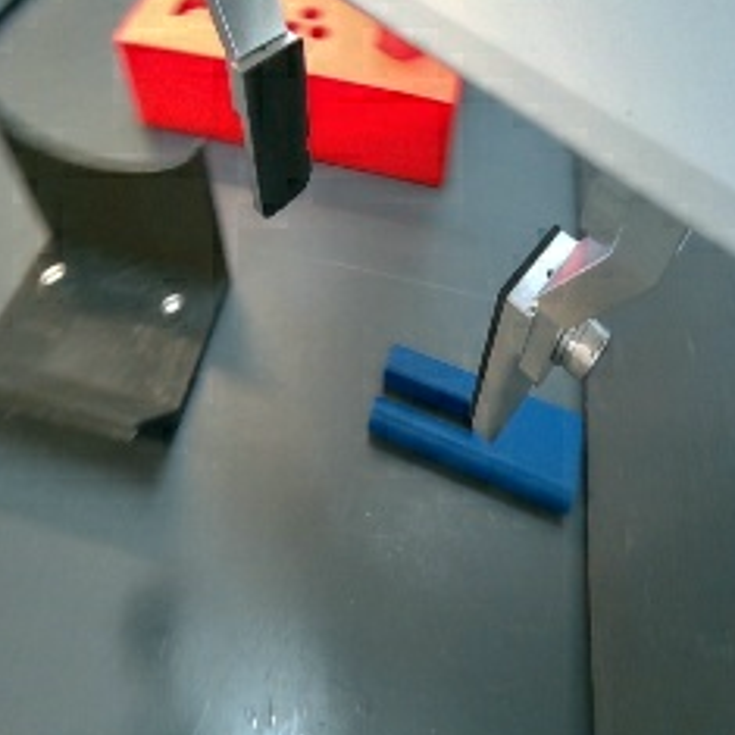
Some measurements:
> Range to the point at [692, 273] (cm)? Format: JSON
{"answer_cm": 24.1}
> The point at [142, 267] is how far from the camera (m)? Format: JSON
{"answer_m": 0.289}
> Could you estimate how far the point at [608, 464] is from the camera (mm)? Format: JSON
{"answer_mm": 232}
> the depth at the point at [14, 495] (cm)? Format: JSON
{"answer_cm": 23.0}
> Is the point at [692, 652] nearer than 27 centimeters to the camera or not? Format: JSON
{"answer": true}
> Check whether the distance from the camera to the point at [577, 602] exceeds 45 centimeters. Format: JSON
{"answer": false}
